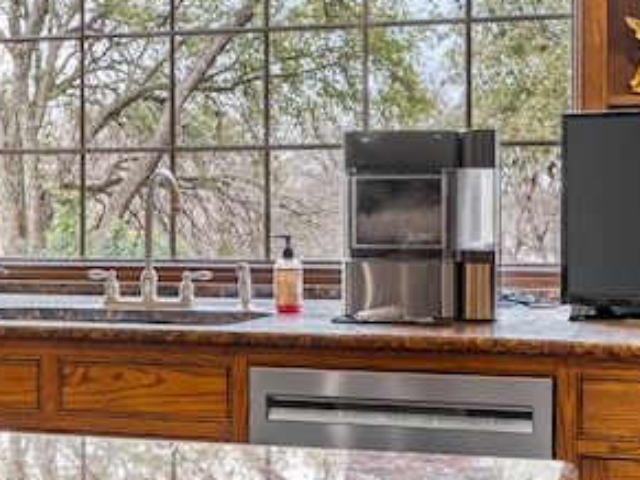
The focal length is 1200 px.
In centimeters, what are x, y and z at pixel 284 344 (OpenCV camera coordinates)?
(-7, 21, 246)

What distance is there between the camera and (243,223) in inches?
135

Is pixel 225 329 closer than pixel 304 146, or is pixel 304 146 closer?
pixel 225 329

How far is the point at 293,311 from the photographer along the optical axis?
2925mm

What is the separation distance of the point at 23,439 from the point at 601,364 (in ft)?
4.62

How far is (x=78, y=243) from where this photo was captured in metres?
3.54

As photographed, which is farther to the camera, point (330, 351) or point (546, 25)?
point (546, 25)

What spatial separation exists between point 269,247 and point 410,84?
60 centimetres

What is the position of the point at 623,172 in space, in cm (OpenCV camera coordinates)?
(66, -15, 267)

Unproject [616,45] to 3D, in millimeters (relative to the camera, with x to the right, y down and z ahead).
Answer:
(735, -485, 3056)

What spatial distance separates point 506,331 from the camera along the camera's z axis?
2.49m

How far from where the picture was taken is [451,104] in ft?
10.8

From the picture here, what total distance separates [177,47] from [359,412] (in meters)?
1.48

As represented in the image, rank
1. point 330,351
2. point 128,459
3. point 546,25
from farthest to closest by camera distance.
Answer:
1. point 546,25
2. point 330,351
3. point 128,459

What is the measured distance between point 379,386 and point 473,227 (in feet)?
1.58

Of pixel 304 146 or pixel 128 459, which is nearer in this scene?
pixel 128 459

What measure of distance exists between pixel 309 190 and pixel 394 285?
79cm

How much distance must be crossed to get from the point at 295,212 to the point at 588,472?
4.33 ft

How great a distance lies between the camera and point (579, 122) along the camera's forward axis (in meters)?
2.69

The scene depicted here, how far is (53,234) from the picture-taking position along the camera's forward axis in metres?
3.55

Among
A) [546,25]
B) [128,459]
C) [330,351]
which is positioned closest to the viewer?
[128,459]

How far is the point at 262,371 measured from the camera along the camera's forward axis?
8.13ft

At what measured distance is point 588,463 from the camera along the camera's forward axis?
2.35 metres
